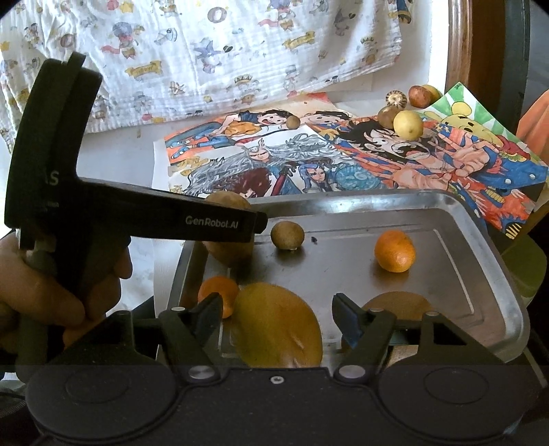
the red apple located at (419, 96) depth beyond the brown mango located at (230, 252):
12 inches
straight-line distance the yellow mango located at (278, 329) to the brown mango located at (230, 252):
4 inches
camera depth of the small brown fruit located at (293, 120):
17 inches
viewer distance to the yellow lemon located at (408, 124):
14 inches
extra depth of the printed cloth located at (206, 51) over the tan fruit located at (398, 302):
9 inches
